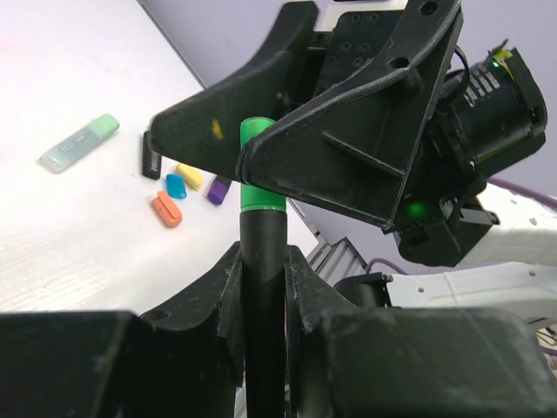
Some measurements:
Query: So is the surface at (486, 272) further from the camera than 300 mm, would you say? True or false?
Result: True.
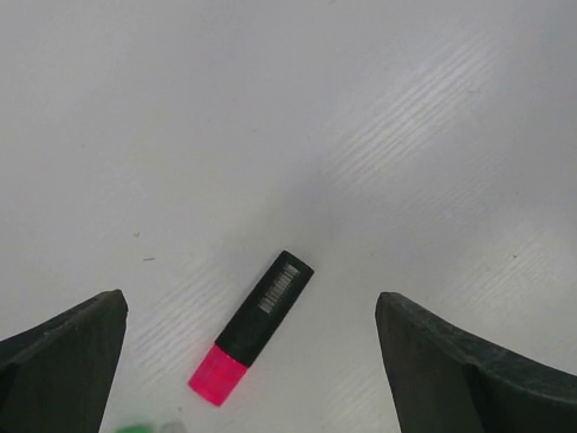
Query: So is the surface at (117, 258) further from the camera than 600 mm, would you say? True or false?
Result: False.
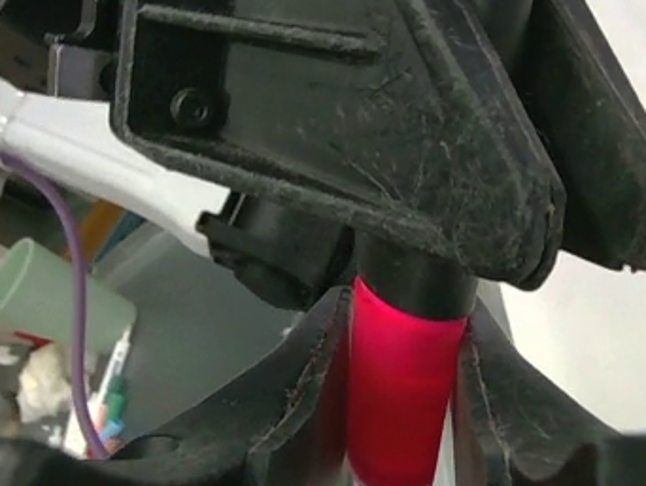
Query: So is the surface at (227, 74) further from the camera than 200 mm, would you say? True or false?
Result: False.
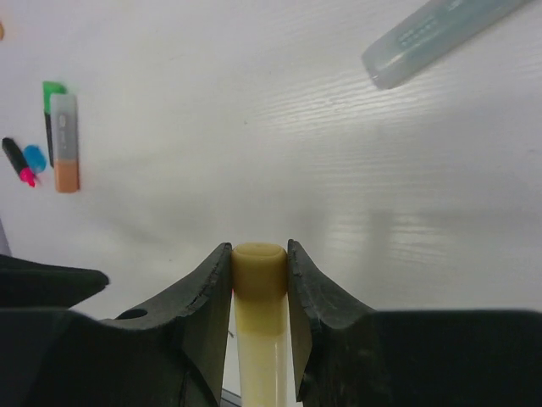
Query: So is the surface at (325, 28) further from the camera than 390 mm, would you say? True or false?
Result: False.
